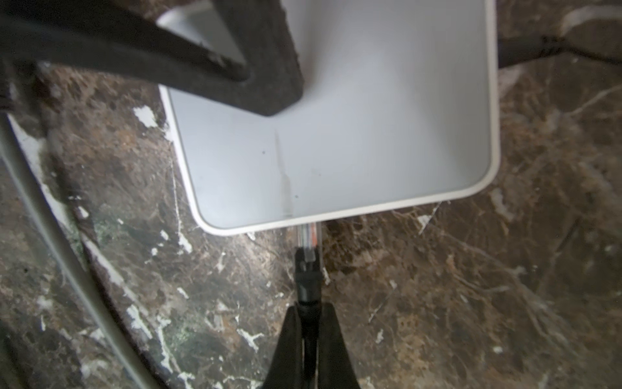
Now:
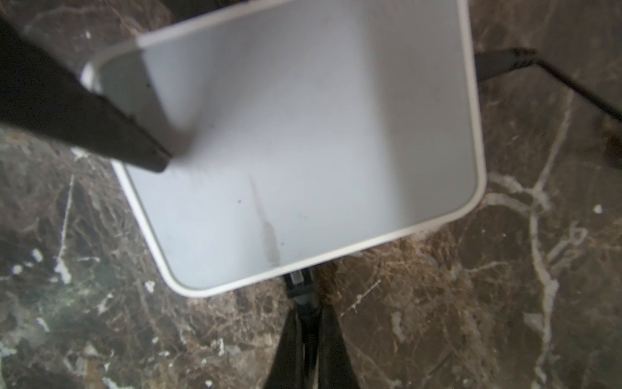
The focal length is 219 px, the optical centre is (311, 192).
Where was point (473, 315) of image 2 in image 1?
[593, 165]
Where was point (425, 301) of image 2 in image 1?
[525, 167]
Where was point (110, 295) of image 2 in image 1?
[223, 252]
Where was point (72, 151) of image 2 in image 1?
[164, 137]
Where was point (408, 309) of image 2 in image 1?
[508, 182]
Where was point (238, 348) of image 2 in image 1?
[341, 273]
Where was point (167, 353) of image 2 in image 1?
[281, 294]
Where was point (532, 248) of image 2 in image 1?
out of view
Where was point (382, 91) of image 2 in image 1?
out of view
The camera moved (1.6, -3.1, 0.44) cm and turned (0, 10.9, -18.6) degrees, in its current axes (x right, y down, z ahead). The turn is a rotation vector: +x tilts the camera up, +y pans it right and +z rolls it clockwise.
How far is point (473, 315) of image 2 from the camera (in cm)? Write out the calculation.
Same point in image 1: (593, 165)
Lens distortion: small, but non-square pixels can throw off triangulation
Depth: about 10.3 cm
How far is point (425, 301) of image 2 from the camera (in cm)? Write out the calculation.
Same point in image 1: (525, 167)
Lens distortion: small, but non-square pixels can throw off triangulation
Depth: about 10.0 cm
